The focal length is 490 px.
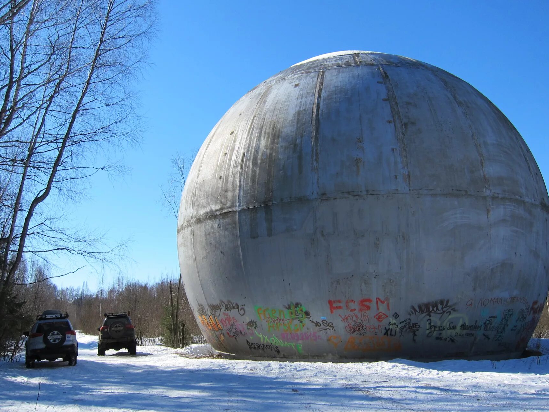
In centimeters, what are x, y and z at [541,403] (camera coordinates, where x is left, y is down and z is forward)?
(-349, 258, 638)

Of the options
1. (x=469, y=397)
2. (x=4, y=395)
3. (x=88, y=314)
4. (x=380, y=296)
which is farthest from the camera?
(x=88, y=314)

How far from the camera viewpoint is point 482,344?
1048cm

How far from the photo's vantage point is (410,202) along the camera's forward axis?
10125 millimetres

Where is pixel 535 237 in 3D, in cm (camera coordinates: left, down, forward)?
(-599, 71, 1121)

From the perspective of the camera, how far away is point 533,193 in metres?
11.5

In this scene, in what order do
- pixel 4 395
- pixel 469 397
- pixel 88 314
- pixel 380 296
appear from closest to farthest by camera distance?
pixel 469 397 → pixel 4 395 → pixel 380 296 → pixel 88 314

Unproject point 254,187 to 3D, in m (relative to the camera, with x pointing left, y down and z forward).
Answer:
(0.46, -0.42, 11.30)

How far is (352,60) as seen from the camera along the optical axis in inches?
512

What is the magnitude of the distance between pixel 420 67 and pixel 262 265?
265 inches

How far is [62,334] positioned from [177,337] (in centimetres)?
1110

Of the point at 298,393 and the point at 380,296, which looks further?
the point at 380,296

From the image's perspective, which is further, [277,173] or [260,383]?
[277,173]

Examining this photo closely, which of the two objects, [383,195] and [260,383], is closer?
[260,383]

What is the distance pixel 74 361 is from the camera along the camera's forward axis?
549 inches

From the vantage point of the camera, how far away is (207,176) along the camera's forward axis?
12.7 metres

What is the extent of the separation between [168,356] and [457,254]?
9.96 metres

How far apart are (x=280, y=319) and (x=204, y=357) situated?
13.3 ft

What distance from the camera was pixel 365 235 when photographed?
10068 mm

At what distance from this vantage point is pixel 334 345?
1033cm

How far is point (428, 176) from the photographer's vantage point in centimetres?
1036

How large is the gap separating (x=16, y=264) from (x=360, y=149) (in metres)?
8.52

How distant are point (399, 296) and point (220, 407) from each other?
15.7 ft
